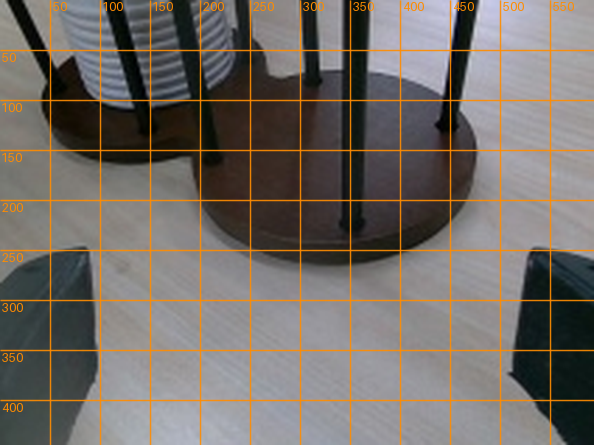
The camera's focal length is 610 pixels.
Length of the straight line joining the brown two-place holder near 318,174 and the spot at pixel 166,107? 8.1 centimetres
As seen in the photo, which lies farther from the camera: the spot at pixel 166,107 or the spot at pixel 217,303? The spot at pixel 166,107
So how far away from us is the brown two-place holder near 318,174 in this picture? 22.4 centimetres
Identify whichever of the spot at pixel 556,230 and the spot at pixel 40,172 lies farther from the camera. The spot at pixel 40,172
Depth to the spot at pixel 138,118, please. 24.6 centimetres
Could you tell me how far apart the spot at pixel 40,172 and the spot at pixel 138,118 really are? 5.2 centimetres
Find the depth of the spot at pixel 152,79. 25.4 centimetres
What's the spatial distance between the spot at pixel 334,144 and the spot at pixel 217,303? 7.9 centimetres
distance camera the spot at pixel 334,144 23.6 centimetres
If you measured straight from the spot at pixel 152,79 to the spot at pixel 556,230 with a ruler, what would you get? 16.6 centimetres
